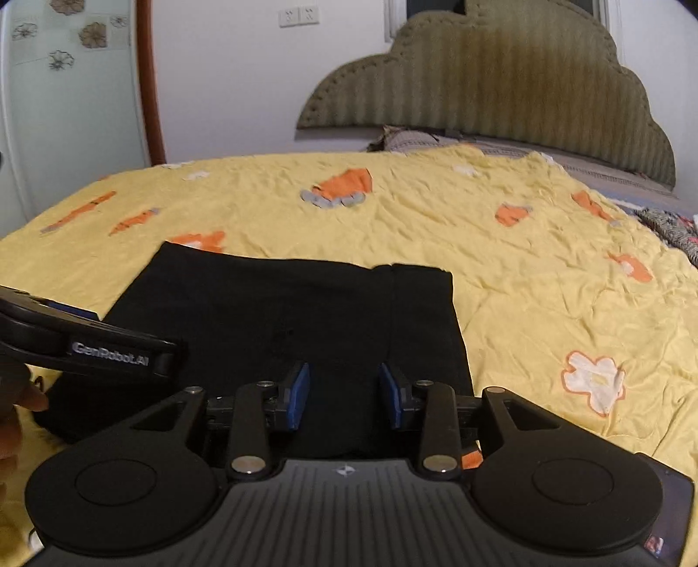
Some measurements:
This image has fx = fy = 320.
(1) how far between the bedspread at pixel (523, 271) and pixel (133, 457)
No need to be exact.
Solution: Around 334 mm
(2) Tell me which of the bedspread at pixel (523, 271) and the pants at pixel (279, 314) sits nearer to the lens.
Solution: The pants
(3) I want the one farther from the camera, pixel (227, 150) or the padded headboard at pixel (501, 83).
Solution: Pixel (227, 150)
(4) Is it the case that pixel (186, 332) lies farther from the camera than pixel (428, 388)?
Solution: Yes
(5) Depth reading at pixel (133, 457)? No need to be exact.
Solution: Around 51 mm
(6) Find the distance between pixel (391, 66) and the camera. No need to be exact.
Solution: Around 1072 mm
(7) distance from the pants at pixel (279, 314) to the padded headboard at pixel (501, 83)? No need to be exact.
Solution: Around 1350 mm
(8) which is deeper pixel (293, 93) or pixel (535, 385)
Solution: Pixel (293, 93)
